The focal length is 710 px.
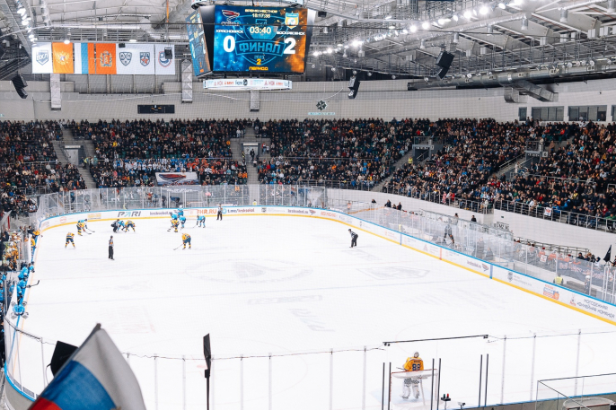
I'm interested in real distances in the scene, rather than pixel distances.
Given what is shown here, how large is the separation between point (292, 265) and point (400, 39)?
19.7 meters

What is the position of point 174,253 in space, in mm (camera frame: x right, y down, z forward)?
(-5732, 2076, 30162)

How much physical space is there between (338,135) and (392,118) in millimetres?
4751

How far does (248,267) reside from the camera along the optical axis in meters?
27.3

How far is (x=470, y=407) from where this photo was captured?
527 inches

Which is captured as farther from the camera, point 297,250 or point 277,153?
point 277,153

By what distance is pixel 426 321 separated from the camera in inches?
793

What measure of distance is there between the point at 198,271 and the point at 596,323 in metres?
13.6

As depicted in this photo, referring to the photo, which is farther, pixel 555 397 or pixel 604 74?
pixel 604 74

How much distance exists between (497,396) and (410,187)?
2998 cm

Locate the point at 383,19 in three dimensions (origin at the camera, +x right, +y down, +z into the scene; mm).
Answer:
(3252, -8084, 32306)

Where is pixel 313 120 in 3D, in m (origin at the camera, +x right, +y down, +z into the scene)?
(0.38, -6.45, 55.76)

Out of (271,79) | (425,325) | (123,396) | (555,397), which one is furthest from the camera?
(271,79)

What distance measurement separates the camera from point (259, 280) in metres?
25.0

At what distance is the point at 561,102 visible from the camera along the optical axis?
4429 centimetres

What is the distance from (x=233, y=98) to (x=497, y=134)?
19.8 metres

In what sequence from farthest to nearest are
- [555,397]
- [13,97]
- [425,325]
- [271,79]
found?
[13,97], [271,79], [425,325], [555,397]

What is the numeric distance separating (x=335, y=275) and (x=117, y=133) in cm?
3011

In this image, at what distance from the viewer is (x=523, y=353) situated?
17.0 meters

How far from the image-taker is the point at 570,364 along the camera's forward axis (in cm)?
1626

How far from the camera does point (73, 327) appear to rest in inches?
744

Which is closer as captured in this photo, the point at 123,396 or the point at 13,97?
the point at 123,396

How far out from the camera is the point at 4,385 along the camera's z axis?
45.1ft
